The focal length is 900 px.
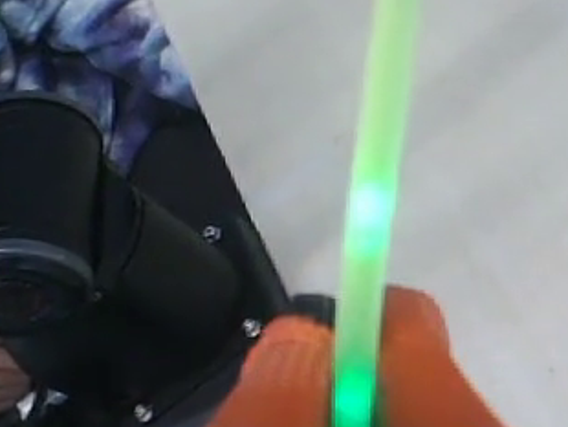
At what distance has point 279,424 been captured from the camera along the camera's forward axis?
85 millimetres

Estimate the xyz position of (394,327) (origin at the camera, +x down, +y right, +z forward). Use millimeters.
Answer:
(13, 13, 104)

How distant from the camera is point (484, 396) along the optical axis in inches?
16.20

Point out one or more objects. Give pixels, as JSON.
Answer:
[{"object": "stick", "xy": [378, 195]}]

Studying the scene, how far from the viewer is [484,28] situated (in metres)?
0.52

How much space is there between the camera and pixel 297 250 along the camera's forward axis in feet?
1.71

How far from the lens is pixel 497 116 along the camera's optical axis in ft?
1.59

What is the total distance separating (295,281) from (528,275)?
13.7 cm

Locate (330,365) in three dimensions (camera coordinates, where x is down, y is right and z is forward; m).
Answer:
(0.016, 0.005, 0.096)

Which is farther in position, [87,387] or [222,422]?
[87,387]

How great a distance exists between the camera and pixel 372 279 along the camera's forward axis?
0.311 ft

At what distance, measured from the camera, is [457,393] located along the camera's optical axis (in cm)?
9.1

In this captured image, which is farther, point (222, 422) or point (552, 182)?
point (552, 182)

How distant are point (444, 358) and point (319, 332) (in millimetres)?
14

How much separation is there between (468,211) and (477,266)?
34 millimetres

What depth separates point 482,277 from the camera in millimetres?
441

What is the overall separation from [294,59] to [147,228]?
216mm

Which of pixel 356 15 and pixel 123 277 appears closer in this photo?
pixel 123 277
